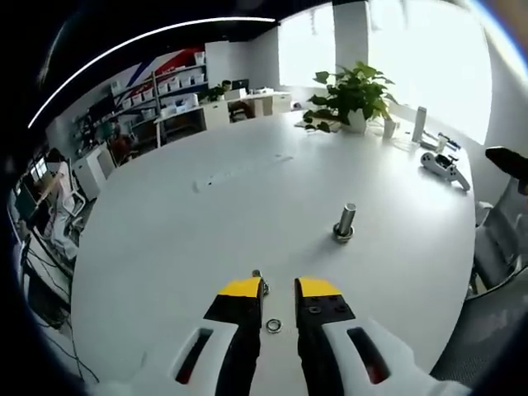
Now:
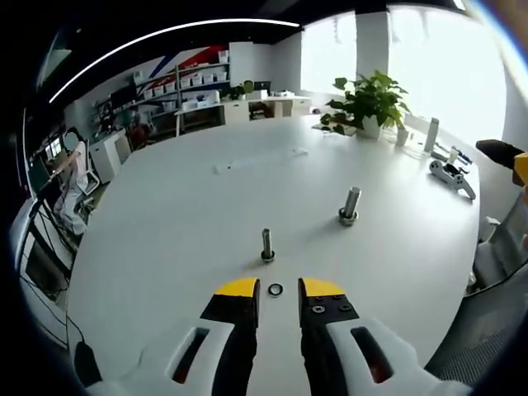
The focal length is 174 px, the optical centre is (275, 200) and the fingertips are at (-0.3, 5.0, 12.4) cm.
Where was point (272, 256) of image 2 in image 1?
[267, 289]
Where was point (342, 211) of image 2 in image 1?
[337, 228]
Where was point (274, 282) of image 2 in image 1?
[271, 318]
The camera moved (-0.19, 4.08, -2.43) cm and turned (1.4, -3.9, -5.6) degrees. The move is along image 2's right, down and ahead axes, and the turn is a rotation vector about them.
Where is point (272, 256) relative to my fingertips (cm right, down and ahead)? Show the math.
In image 1: (267, 289)
Lens distortion: too large to triangulate
Estimated depth ~ 24.2 cm
Right of the camera = (x - centre x) * depth / focal length = (272 - 275) * 24.2 / 174 = -0.4 cm
Down from the camera = (y - centre y) * depth / focal length = (256 - 200) * 24.2 / 174 = 7.8 cm
From the fingertips = (right, down, depth) - fingertips = (-0.4, 7.8, 24.2) - (-0.3, 5.0, 12.4) = (-0.1, 2.8, 11.8) cm
Would closing now pinch that exact spot? no
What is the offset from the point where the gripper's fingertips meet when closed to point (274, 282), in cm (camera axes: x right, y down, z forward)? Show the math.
In image 1: (271, 318)
Lens distortion: too large to triangulate
Estimated depth ~ 21.4 cm
Right of the camera ~ -0.2 cm
Down from the camera ~ 10.9 cm
From the fingertips = (right, down, depth) - fingertips = (-0.2, 10.9, 21.4) - (-0.3, 5.0, 12.4) = (0.1, 5.9, 9.0) cm
Would closing now pinch that exact spot? no
